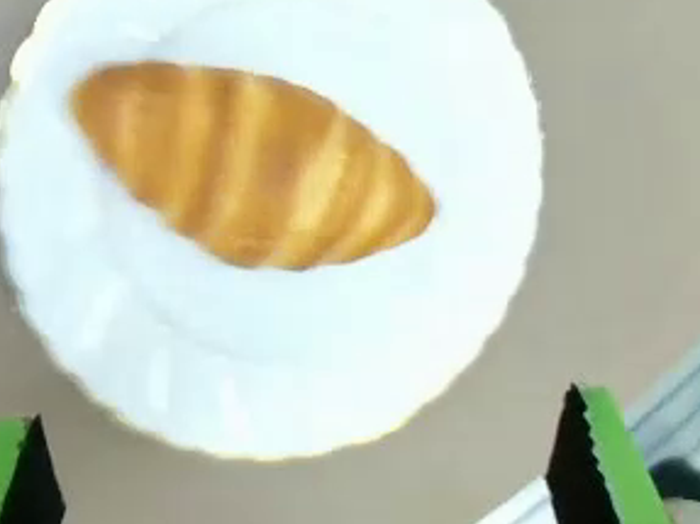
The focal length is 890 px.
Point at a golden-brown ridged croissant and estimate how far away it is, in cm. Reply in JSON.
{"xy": [252, 166], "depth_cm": 30.6}
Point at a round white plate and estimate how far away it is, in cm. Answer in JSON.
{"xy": [430, 300], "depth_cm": 36.2}
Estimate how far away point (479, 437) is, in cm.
39.0
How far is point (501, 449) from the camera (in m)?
0.394
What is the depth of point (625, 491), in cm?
10.8
